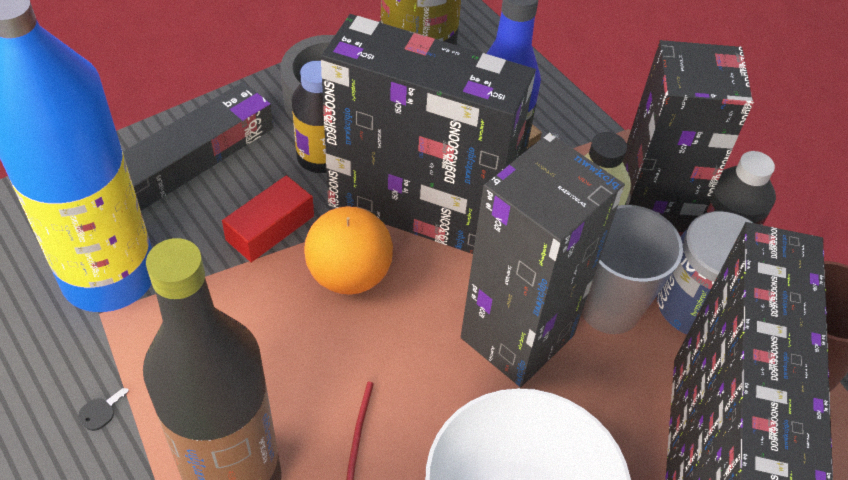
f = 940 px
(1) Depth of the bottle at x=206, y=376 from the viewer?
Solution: about 580 millimetres
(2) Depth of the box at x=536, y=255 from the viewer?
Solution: about 687 millimetres
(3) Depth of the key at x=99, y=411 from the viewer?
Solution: about 790 millimetres
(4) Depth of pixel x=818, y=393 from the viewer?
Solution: about 606 millimetres
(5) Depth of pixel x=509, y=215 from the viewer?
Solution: about 682 millimetres
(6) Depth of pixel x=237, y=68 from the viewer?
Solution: about 2082 millimetres
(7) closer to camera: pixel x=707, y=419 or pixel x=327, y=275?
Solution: pixel x=707, y=419
